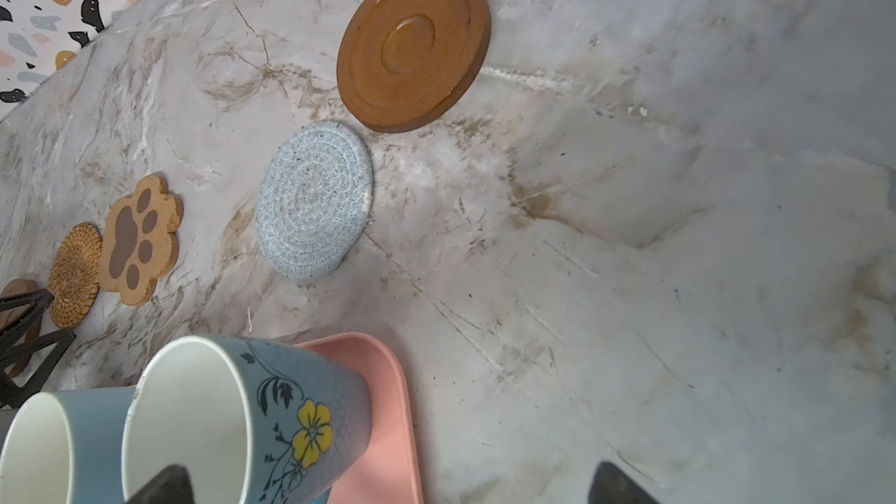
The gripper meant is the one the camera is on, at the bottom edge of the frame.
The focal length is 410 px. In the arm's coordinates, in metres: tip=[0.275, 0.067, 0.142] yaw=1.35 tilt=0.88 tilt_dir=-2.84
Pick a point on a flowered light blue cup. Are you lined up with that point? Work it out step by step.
Flowered light blue cup: pixel (250, 411)
Spot straight below the gripper: (520, 425)
Gap right in the picture ≈ -0.069 m
Gap up in the picture ≈ 0.011 m
Picture right, in the arm's axes = (cos(yaw), sin(yaw)) = (cos(1.35), sin(1.35)) = (0.219, 0.976)
Picture up, in the arm's axes = (-sin(yaw), cos(yaw)) = (-0.976, 0.219)
Move = gap right × picture right + gap up × picture up = -0.069 × (0.219, 0.976) + 0.011 × (-0.976, 0.219) = (-0.026, -0.065) m
Target = tip + move = (0.275, 0.067) + (-0.026, -0.065) = (0.249, 0.002) m
Length of the move = √((-0.026)² + (-0.065)²) = 0.070 m
Lined up (within 0.02 m)? 0.070 ≥ 0.02, so no
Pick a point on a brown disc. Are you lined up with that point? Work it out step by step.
Brown disc: pixel (413, 49)
Spot straight below the gripper: (520, 425)
Gap right in the picture ≈ -0.047 m
Gap up in the picture ≈ 0.214 m
Picture right, in the arm's axes = (cos(yaw), sin(yaw)) = (cos(1.35), sin(1.35)) = (0.219, 0.976)
Picture up, in the arm's axes = (-sin(yaw), cos(yaw)) = (-0.976, 0.219)
Move = gap right × picture right + gap up × picture up = -0.047 × (0.219, 0.976) + 0.214 × (-0.976, 0.219) = (-0.219, 0.001) m
Target = tip + move = (0.275, 0.067) + (-0.219, 0.001) = (0.056, 0.068) m
Length of the move = √((-0.219)² + 0.001²) = 0.219 m
Lined up (within 0.02 m)? 0.219 ≥ 0.02, so no
